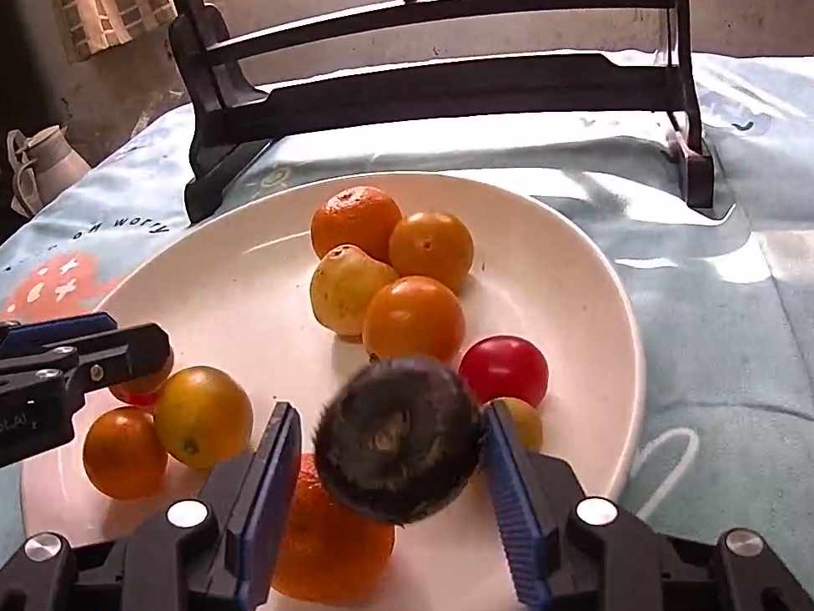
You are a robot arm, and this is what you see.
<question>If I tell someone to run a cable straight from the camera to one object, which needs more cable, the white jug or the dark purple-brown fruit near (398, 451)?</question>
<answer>The white jug</answer>
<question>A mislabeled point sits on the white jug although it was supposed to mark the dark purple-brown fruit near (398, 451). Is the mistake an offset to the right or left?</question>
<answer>Left</answer>
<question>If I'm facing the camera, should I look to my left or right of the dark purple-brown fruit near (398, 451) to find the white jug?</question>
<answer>Right</answer>
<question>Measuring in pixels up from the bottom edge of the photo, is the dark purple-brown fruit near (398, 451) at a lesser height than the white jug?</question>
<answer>Yes</answer>
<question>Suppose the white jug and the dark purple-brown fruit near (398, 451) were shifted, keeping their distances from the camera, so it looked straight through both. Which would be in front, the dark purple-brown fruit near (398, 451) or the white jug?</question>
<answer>The dark purple-brown fruit</answer>
